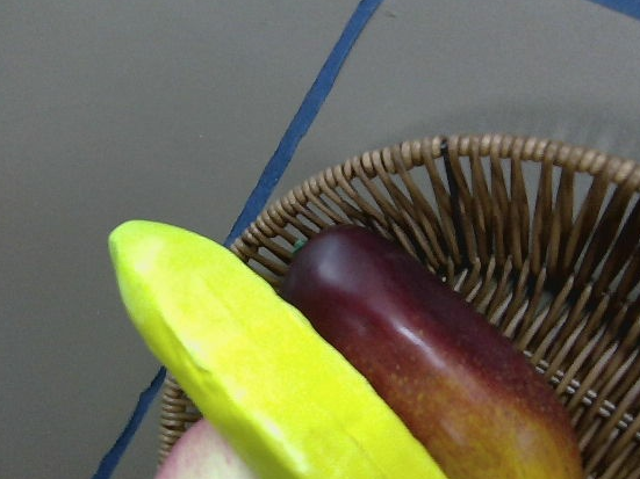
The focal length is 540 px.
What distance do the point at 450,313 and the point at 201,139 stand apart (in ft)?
0.538

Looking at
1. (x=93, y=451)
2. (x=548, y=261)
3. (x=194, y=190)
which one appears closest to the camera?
(x=548, y=261)

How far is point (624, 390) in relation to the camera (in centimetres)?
17.3

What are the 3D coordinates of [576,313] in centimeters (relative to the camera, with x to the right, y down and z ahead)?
(8.5, 2.5, 17.8)

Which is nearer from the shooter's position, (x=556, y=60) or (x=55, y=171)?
(x=556, y=60)

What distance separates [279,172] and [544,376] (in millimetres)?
139

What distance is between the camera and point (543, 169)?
15.5 centimetres

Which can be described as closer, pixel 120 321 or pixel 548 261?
pixel 548 261

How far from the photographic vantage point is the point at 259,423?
12.6 cm

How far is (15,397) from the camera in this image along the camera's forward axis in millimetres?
324

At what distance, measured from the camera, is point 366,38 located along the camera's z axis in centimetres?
23.1

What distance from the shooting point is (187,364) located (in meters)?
0.136

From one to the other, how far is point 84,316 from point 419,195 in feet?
0.700

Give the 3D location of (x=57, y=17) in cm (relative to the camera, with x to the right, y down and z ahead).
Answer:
(-15.8, -13.4, 32.6)

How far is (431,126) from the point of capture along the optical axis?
0.706 feet

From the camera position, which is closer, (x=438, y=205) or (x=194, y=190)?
(x=438, y=205)

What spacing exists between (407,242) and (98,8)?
235 millimetres

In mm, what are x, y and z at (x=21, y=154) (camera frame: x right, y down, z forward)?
(-185, -53, 335)

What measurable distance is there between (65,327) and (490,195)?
250 millimetres

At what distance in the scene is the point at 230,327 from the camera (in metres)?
0.137

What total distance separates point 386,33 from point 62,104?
20.3 cm

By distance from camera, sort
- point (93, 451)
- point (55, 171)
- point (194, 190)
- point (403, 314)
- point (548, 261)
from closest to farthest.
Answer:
point (403, 314) < point (548, 261) < point (194, 190) < point (93, 451) < point (55, 171)

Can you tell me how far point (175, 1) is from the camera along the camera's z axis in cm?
28.2
